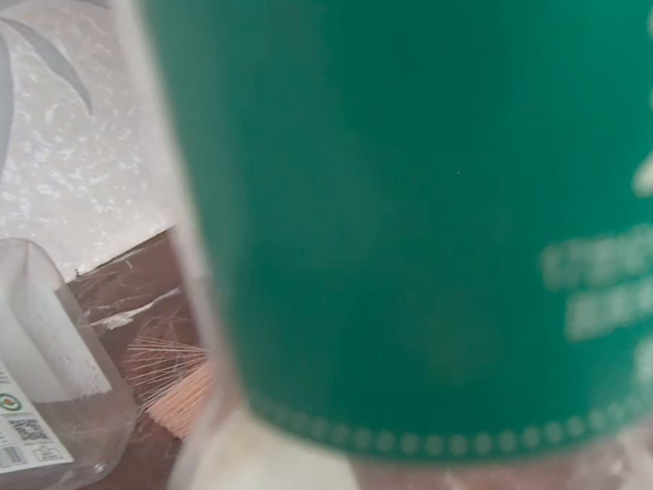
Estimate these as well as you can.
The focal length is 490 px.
Q: In this picture, how far from the camera is the spot at pixel x=145, y=155? Tell me briefly.
A: Somewhere near 66.4 centimeters.
Q: Work out how far the spot at pixel x=50, y=418 is from the camera's viewpoint. Tell me briefly.
A: Roughly 32.8 centimeters.
Q: Let me know the depth of the spot at pixel x=22, y=445. Answer in a sentence.
A: The camera is 34.0 centimeters from the spot at pixel x=22, y=445.
Q: Can you tell how much farther the camera is from the spot at pixel x=122, y=92 than from the spot at pixel x=182, y=353? Tell me briefly.
A: About 19.0 centimeters.
